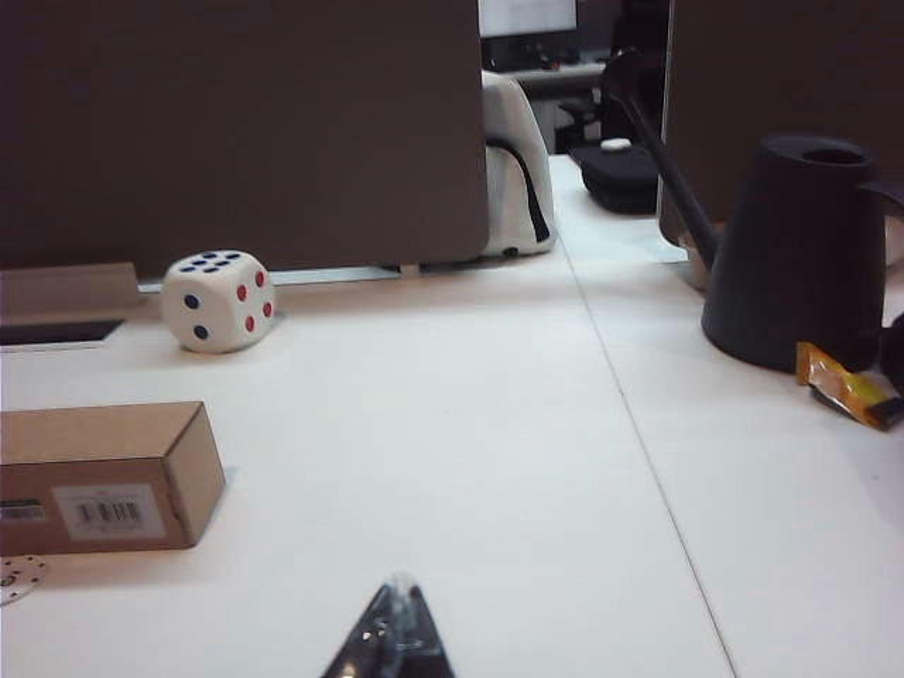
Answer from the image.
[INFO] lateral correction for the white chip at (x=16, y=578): left
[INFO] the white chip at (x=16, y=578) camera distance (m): 0.38
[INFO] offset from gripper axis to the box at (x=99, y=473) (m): left 0.21, then down 0.18
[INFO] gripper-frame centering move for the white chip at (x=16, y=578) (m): left 0.26, then down 0.24
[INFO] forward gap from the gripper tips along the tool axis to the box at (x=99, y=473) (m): 0.21
